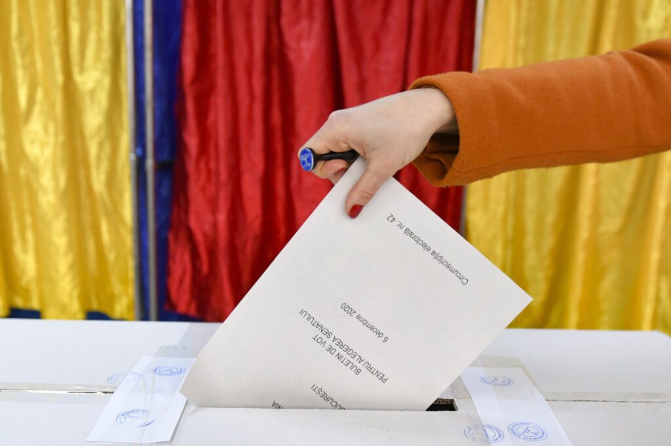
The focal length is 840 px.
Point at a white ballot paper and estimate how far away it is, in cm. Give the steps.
Position in the image: (359, 311)
Edges: (182, 387), (491, 263)
Size in pixels = √((491 - 182)² + (387 - 263)²) = 333 px
True size ≈ 31.5 cm
Distance = focal length · true size / size in pixels = 840 · 31.5 / 333 = 79.5 cm
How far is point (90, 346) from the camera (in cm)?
96.9
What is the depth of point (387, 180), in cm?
79.4
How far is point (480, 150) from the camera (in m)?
0.848
